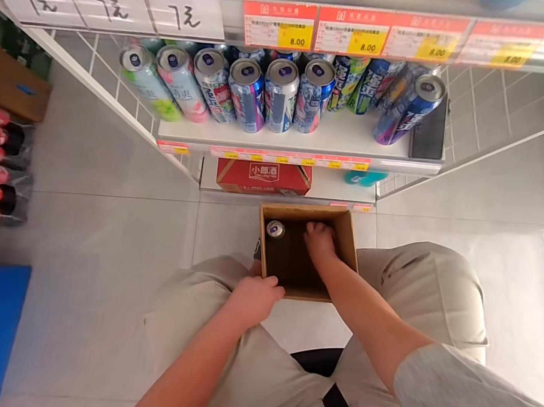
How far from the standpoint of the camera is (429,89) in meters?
0.408

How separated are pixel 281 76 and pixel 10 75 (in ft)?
4.037

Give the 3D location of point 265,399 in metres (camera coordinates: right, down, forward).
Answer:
(-0.012, 0.350, 0.412)

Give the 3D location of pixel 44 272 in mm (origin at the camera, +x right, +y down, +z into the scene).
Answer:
(-1004, 303, 1016)

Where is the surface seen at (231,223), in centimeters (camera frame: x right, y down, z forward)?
(-19.0, 9.3, 109.1)

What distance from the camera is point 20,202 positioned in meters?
0.996

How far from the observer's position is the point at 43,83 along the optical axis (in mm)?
1055

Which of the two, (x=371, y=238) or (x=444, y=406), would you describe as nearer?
(x=444, y=406)

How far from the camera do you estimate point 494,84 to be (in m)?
0.463

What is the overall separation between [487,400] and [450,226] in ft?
3.788

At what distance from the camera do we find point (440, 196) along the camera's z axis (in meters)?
1.271

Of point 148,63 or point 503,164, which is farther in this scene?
point 503,164

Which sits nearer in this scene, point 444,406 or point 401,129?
point 444,406

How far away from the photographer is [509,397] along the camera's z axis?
0.686ft

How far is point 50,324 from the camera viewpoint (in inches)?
38.76

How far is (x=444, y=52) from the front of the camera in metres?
0.235

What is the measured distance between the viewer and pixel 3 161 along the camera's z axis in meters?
0.961

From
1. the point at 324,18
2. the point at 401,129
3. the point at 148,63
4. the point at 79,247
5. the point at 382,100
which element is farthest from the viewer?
the point at 79,247

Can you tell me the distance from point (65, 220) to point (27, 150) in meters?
0.343

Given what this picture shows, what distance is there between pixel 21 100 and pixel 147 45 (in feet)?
3.416

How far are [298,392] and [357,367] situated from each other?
142 millimetres

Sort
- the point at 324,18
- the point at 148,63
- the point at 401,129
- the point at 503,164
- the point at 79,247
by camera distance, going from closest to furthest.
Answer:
1. the point at 324,18
2. the point at 148,63
3. the point at 401,129
4. the point at 79,247
5. the point at 503,164

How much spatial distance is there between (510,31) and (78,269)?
1525 mm
